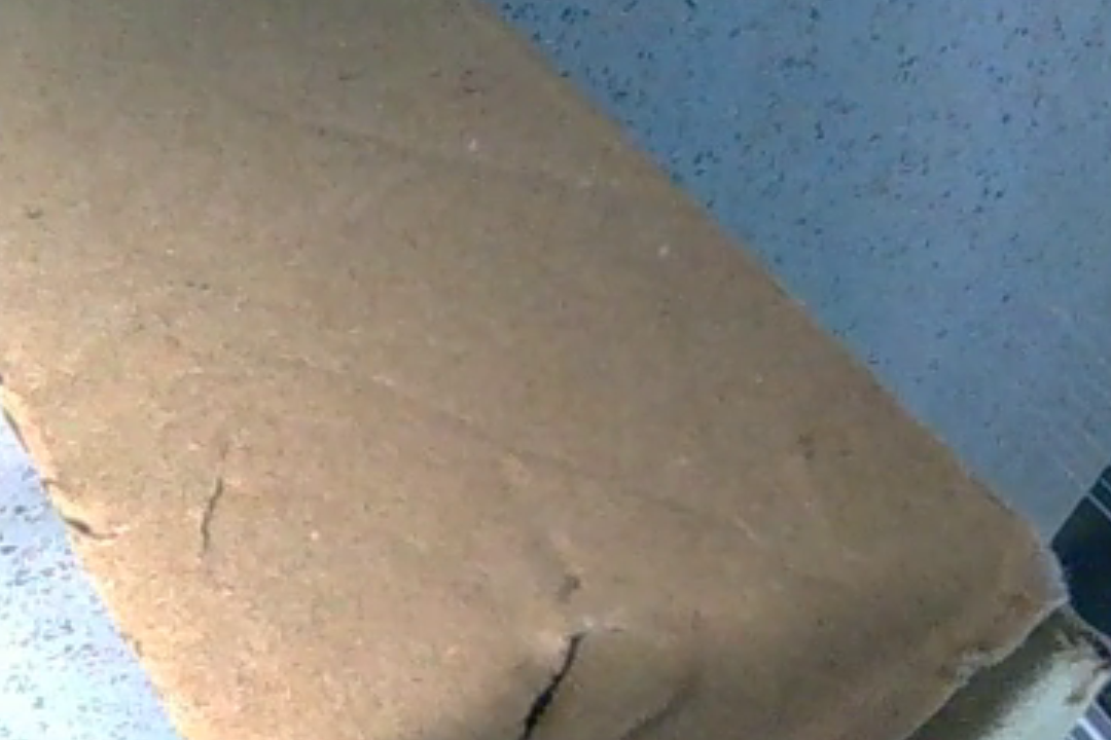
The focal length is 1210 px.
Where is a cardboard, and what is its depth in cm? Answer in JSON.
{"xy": [526, 568], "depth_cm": 7.4}
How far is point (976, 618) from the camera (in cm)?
6.9
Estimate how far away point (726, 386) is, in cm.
7.6
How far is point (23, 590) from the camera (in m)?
0.268
